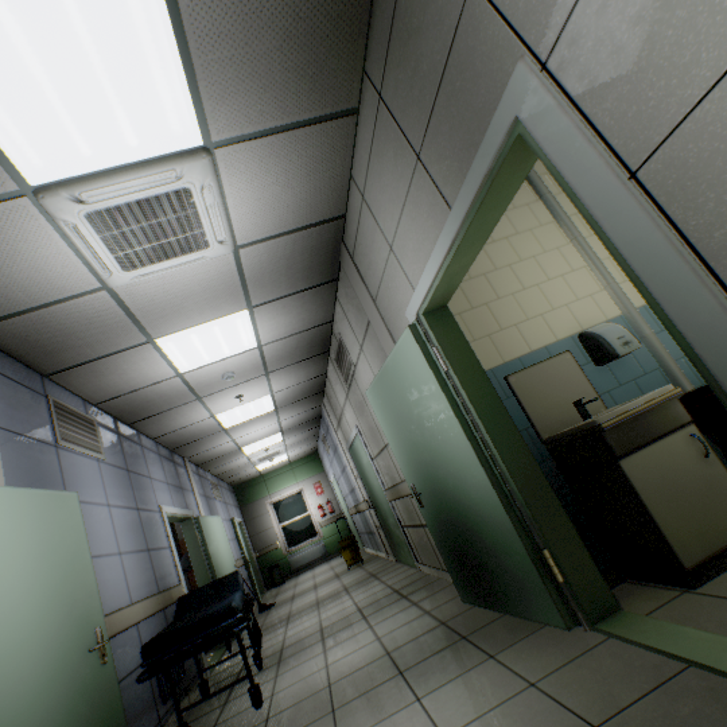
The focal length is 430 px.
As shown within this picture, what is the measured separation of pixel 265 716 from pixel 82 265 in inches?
140

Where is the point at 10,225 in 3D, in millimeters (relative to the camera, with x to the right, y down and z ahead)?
(-2043, -796, 2375)

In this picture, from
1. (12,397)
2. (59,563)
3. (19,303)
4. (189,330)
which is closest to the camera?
(59,563)

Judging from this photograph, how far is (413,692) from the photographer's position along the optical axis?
8.56 feet

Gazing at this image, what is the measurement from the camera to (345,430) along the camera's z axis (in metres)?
7.78

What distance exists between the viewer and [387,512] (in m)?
6.78

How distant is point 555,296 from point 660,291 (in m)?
2.42

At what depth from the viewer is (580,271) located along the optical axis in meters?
3.76

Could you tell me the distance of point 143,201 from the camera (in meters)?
2.57

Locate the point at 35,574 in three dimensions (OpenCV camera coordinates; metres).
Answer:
(-1.97, 1.26, 2.49)

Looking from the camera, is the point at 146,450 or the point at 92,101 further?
the point at 146,450

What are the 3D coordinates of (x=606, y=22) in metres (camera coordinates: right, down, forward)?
(0.67, -0.95, 1.22)

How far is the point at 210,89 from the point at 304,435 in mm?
9834

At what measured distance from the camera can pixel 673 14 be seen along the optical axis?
1.08 m

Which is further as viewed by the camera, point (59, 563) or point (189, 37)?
point (59, 563)

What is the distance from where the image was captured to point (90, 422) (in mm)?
4536

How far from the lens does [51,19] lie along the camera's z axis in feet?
5.48

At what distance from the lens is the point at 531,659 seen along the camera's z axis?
7.93 ft

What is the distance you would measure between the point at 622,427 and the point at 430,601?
275cm

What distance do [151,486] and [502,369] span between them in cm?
497

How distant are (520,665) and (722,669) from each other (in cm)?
99

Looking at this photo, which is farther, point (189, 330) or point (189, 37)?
point (189, 330)

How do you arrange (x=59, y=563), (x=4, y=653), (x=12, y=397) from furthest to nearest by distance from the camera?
1. (x=12, y=397)
2. (x=59, y=563)
3. (x=4, y=653)
